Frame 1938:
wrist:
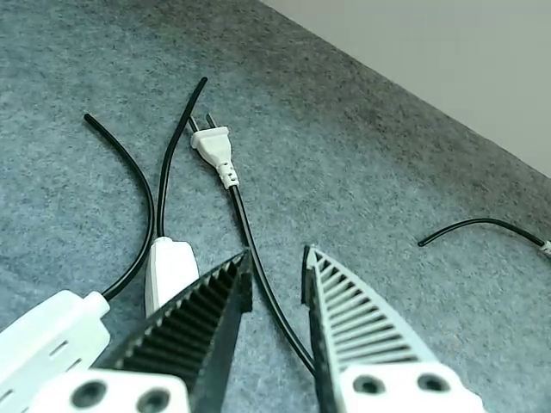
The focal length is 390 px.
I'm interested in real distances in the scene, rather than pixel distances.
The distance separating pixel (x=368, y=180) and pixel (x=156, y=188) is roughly 15 cm.
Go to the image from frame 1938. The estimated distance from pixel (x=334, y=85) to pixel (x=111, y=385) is 30 cm.
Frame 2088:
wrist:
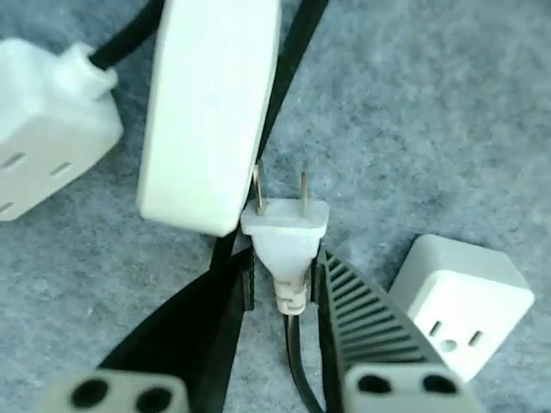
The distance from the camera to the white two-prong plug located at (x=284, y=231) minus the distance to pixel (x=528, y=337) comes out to -3 cm.
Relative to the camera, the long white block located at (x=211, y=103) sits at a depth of 7 cm.
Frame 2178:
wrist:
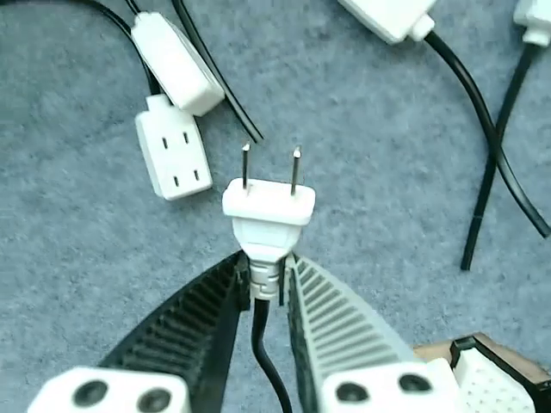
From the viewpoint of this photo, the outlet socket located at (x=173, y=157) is 21 cm away.
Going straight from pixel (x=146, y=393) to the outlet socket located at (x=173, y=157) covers 15 cm.
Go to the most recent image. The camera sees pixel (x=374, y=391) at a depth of 7 cm.
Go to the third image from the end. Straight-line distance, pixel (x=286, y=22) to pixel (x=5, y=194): 26 cm.
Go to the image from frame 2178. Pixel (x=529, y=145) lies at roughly 21 cm from the camera.
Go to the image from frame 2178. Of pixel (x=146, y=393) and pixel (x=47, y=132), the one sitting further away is pixel (x=47, y=132).
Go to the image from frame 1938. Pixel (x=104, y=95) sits 24 cm from the camera.
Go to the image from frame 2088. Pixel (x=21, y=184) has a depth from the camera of 9 cm.
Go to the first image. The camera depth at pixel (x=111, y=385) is 7 cm.
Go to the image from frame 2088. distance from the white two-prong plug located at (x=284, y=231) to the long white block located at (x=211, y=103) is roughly 5 cm
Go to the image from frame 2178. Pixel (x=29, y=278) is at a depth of 27 cm.
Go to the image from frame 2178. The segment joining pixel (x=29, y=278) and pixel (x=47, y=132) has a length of 11 cm.
